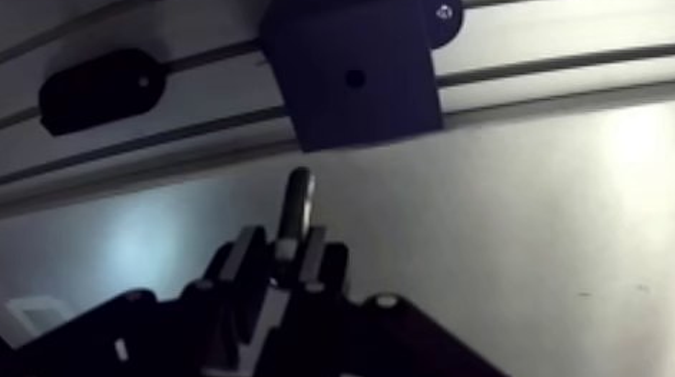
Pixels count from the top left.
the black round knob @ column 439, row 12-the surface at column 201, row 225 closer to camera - The black round knob @ column 439, row 12
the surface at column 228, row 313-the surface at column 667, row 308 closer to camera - The surface at column 228, row 313
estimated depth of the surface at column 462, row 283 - 44.0 centimeters
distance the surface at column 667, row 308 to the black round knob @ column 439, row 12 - 36.5 centimeters
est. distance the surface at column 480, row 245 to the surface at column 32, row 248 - 39.8 centimeters
